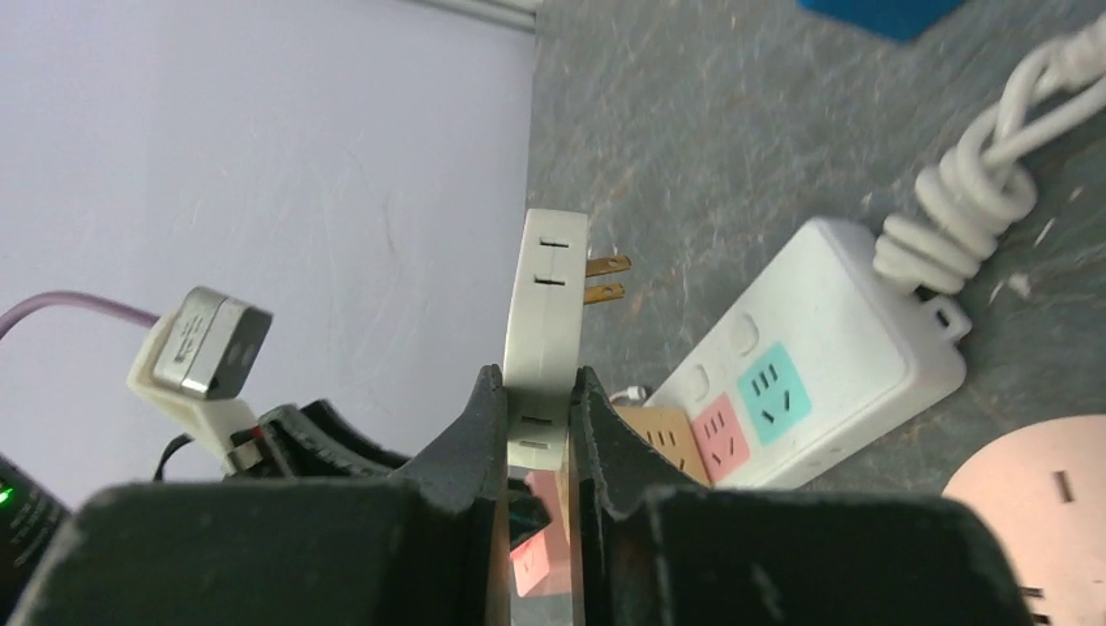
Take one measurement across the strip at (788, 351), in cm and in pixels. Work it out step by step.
Real size ≈ 8.3 cm
Endpoints: (733, 302), (882, 435)
Apparent size = sqrt((882 - 733)^2 + (435 - 302)^2) = 200 px
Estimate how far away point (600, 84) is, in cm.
49.4
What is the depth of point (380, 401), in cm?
68.2
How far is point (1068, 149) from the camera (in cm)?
17.3
